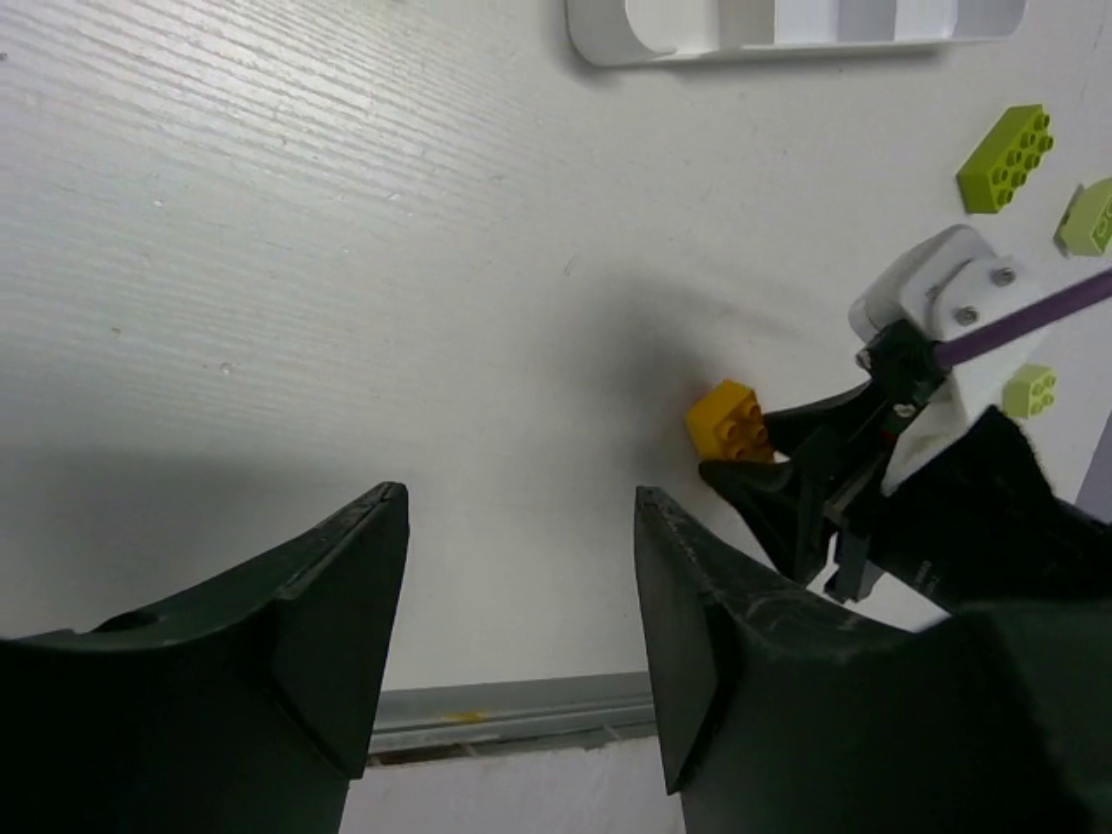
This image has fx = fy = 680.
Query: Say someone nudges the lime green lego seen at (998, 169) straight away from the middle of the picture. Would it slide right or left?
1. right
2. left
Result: 1. right
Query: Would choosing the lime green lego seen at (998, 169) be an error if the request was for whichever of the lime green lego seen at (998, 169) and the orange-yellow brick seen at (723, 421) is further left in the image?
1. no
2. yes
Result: 2. yes
